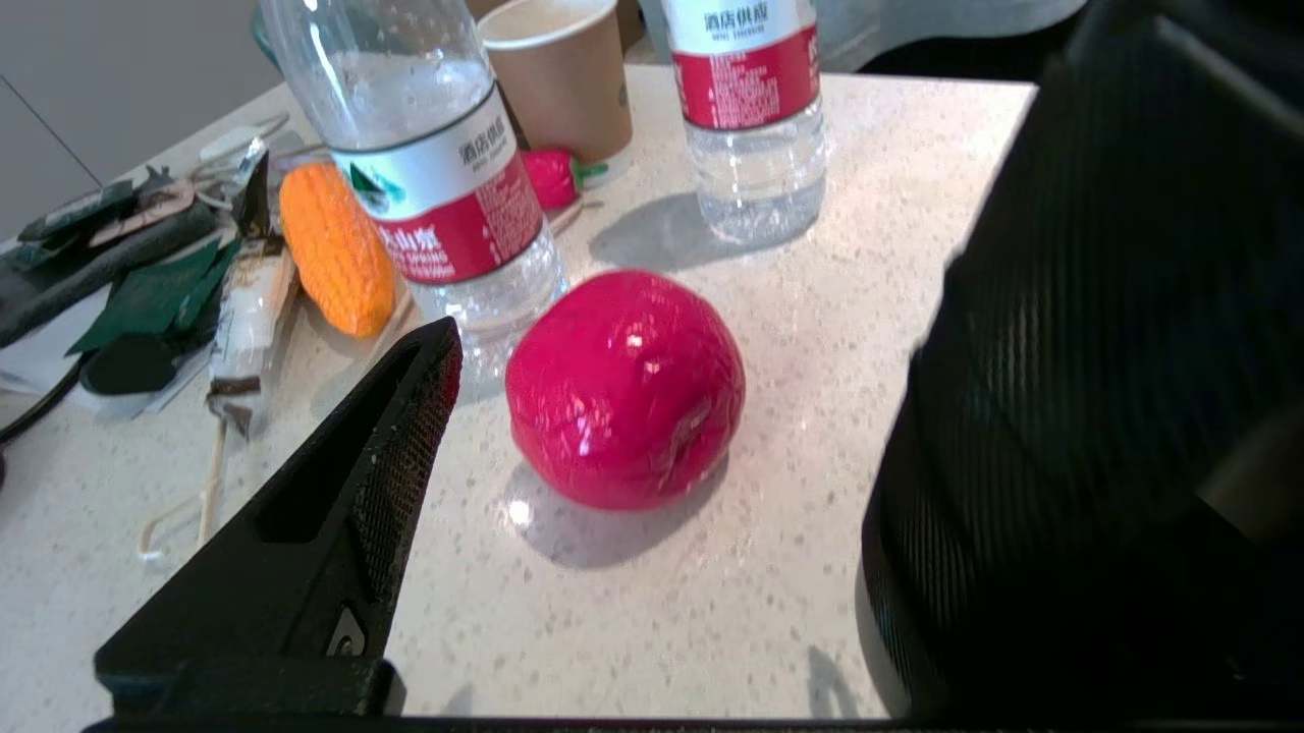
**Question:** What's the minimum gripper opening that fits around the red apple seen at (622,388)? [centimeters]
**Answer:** Maybe 7.7 cm.

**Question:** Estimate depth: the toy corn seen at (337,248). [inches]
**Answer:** It's 13.2 in away.

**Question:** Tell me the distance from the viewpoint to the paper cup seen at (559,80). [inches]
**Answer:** It's about 13.7 in away.

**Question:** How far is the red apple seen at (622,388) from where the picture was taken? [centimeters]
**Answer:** Maybe 19.5 cm.

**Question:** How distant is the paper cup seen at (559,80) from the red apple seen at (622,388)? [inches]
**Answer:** Estimated: 8.8 in.

